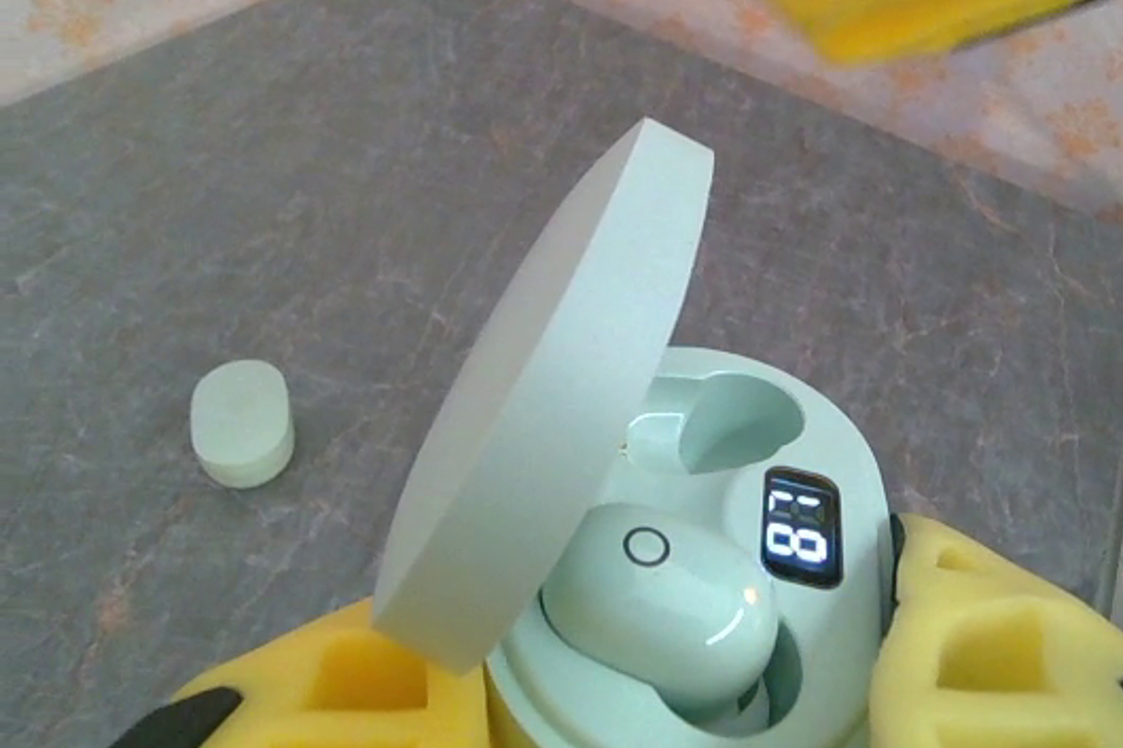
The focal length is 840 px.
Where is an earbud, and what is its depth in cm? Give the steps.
Position in the image: (651, 594)
Endpoints: (626, 672), (713, 532)
Size in pixels = √((713 − 626)² + (672 − 532)²) = 165 px
True size ≈ 1.4 cm
Distance from the camera = focal length × true size / size in pixels = 840 × 1.4 / 165 = 7.1 cm
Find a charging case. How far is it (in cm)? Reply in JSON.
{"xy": [573, 412], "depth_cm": 5.7}
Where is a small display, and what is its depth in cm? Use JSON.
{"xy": [801, 528], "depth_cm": 8.3}
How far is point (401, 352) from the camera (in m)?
0.439
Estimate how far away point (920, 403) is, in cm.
46.5
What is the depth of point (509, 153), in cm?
57.4
